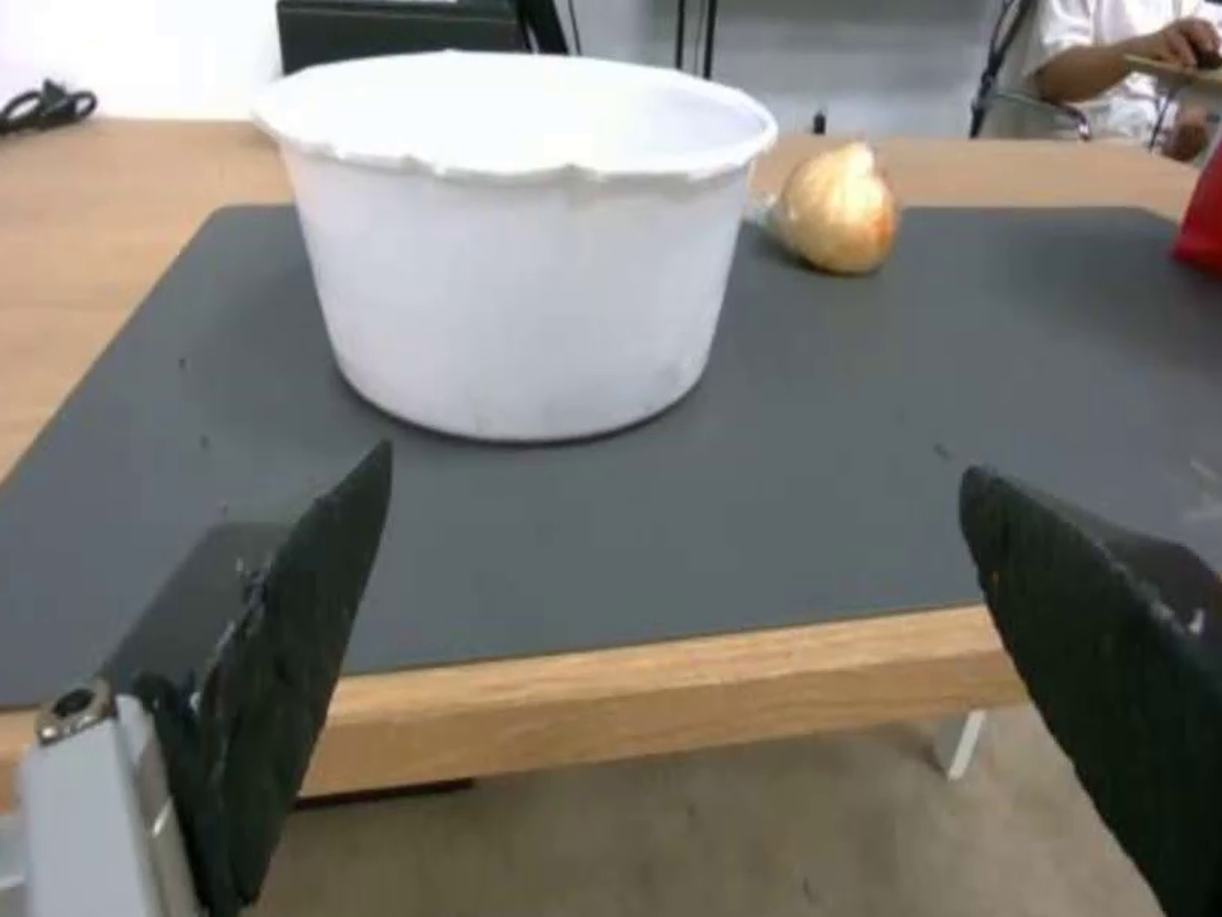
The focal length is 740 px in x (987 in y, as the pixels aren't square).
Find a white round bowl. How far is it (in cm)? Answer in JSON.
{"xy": [522, 217], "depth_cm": 27.7}
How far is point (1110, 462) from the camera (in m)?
0.35
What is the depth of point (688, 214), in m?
0.30
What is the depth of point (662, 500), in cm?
30.6
